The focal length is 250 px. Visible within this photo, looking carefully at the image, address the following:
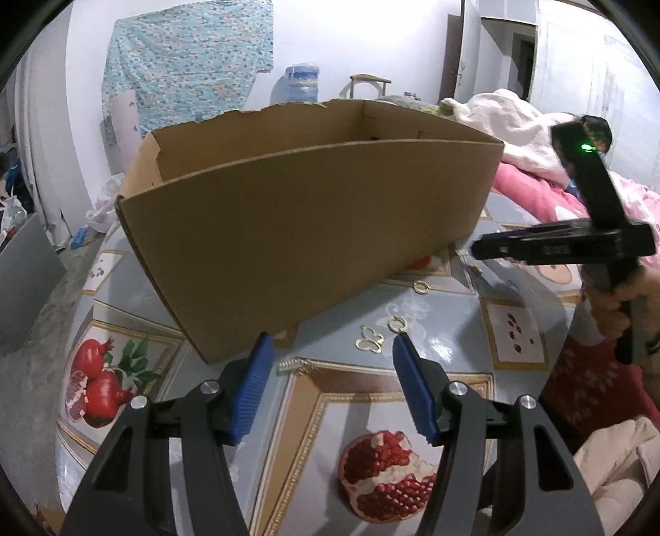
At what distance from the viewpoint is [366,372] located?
13.6cm

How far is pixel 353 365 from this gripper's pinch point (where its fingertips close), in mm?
23

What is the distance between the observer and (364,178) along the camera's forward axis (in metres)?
0.11

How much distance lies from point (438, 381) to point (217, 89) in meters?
1.98

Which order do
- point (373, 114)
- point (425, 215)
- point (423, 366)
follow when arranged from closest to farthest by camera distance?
point (423, 366) < point (425, 215) < point (373, 114)

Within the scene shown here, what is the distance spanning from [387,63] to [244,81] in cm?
122.7

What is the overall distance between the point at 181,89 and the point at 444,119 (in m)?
1.85

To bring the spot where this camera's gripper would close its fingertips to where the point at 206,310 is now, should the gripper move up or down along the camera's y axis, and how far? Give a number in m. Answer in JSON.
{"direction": "up", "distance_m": 0.020}

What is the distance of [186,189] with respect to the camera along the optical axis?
0.224 ft

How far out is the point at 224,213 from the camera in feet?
0.27

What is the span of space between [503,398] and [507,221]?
0.24 meters

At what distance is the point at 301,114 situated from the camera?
258 millimetres

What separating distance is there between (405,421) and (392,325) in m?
0.06

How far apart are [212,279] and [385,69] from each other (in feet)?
7.90

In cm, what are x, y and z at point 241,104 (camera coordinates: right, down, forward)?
(-63.5, -124.7, 144.0)

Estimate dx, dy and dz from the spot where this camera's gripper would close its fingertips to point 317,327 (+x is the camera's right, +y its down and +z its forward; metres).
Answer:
(-0.008, -0.004, 0.027)

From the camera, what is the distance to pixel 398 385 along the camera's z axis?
131 millimetres

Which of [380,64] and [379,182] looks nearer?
[379,182]

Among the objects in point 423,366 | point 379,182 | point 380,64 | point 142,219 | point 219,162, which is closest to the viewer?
point 142,219

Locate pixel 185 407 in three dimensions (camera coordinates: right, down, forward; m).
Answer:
(-0.045, 0.040, 0.062)

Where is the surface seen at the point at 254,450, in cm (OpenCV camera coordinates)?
(-3.8, 8.6, 10.1)

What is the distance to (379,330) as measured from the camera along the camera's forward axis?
6.17 inches

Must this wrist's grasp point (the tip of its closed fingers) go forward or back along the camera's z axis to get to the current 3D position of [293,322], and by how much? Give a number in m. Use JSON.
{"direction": "forward", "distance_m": 0.022}

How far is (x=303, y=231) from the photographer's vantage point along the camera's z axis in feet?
0.36

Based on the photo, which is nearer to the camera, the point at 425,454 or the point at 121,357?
the point at 425,454

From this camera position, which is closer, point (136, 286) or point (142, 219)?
point (142, 219)

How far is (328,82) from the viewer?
5.118 ft
